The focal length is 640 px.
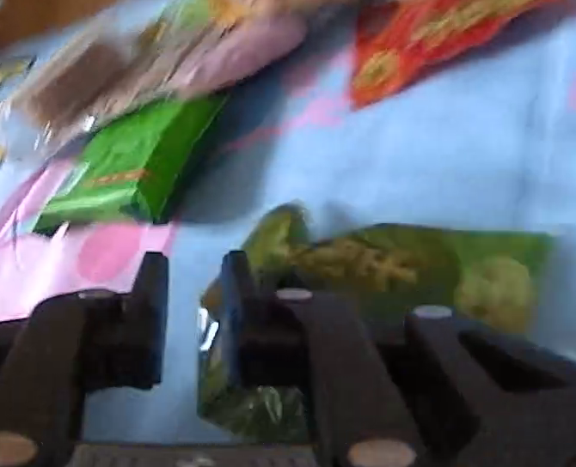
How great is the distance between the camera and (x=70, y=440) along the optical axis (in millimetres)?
62

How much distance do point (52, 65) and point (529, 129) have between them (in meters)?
0.24

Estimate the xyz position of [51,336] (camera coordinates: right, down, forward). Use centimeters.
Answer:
(-3.1, 1.5, 8.2)

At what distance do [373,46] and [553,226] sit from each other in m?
0.12

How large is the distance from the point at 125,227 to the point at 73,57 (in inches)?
4.45

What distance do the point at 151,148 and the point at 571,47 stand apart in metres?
0.16

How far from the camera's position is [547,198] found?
164 mm

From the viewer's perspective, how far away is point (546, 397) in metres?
0.07

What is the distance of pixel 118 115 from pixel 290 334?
20.9 cm

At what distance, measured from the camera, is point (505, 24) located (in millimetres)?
219

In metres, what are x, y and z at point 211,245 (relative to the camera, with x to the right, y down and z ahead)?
(-0.027, 0.004, 0.221)

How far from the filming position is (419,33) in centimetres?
22.9

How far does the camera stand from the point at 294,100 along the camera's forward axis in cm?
25.5

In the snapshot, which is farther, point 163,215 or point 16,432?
point 163,215

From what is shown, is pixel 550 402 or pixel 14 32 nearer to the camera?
pixel 550 402

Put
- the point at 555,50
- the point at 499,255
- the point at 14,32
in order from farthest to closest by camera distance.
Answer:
the point at 14,32
the point at 555,50
the point at 499,255

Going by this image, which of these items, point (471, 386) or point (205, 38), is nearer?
point (471, 386)

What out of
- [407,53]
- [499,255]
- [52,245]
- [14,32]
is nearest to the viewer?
[499,255]

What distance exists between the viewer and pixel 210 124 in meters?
0.26

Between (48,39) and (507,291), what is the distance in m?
0.46

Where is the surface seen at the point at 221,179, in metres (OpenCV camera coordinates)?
(-0.026, -0.021, 0.244)

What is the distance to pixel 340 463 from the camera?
0.201 ft

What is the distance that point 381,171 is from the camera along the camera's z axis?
0.669 ft
